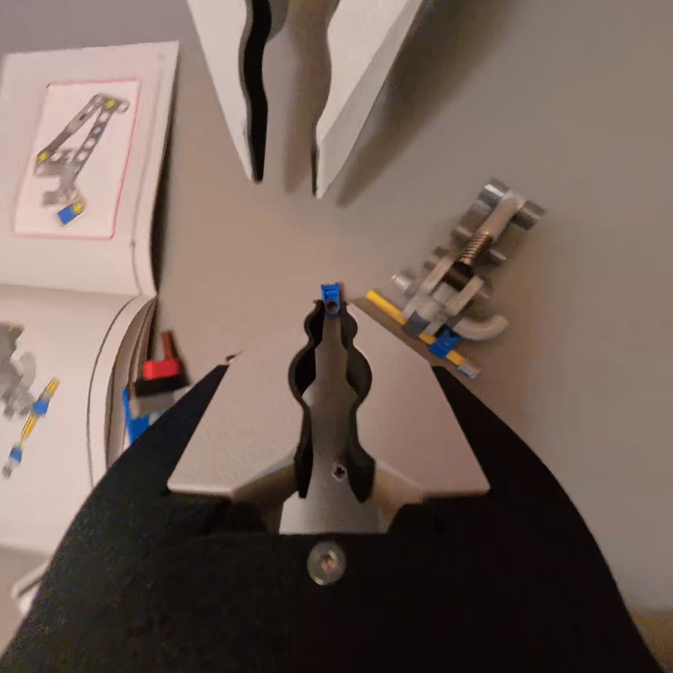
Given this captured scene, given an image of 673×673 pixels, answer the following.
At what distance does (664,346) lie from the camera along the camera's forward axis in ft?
0.457

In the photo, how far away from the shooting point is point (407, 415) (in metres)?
0.081

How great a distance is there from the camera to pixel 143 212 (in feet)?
0.519

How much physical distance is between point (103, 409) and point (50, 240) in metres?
0.093

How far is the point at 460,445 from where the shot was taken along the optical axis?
7.3cm

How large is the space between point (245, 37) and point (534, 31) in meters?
0.137

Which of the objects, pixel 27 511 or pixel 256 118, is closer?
pixel 256 118

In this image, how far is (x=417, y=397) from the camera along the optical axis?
86mm

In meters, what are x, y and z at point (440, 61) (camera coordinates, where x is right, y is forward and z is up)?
(0.049, 0.155, 0.129)

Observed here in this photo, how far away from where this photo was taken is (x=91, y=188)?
16.3cm

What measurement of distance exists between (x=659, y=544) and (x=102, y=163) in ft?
1.014

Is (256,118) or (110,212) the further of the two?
(110,212)

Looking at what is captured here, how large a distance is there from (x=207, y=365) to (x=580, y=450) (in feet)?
0.570

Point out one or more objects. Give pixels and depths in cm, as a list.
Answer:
- small blue lego connector (331,294): 15.0 cm

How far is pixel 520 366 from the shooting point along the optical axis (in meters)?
0.145

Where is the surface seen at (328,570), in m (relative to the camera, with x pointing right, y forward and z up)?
(-0.001, 0.053, -0.038)

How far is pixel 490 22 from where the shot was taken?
153 millimetres

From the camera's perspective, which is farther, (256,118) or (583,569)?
(256,118)
